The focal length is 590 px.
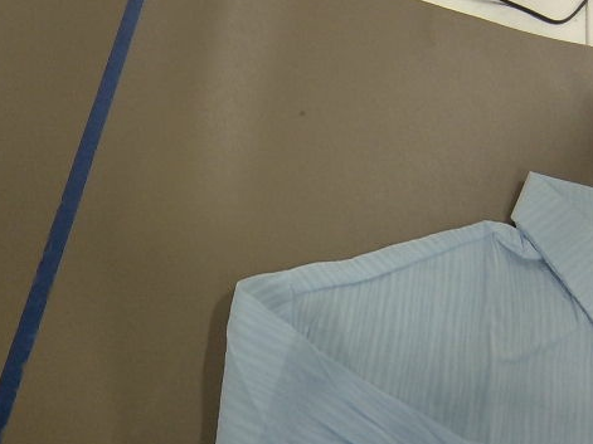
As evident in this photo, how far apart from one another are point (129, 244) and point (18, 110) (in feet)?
0.337

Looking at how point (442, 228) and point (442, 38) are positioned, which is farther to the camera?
point (442, 38)

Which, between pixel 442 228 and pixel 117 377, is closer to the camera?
pixel 117 377

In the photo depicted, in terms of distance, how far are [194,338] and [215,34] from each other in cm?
19.7

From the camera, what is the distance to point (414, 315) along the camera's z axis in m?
0.346

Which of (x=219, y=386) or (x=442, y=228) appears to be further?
(x=442, y=228)

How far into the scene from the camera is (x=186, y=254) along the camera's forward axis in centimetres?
32.6

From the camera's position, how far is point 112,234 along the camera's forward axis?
0.320m

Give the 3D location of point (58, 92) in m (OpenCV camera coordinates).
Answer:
(-0.140, -0.076, 0.340)

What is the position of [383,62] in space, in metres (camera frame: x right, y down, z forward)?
(0.059, -0.109, 0.404)

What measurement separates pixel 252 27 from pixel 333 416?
0.821 feet

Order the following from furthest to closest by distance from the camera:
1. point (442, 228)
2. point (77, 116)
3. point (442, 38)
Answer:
point (442, 38) → point (442, 228) → point (77, 116)

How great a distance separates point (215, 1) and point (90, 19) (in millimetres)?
82

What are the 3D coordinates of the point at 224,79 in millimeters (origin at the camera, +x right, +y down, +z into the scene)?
(-45, -90, 370)

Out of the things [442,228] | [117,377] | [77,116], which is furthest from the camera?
[442,228]

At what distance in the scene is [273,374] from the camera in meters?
0.306

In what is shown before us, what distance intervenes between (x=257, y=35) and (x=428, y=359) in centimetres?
23.1

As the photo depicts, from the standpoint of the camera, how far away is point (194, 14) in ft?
1.249

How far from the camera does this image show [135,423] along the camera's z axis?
11.40 inches

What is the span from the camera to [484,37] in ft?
1.421

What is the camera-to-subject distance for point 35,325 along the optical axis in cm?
29.4

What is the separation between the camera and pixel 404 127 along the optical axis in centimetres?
39.0

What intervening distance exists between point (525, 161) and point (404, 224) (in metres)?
0.104
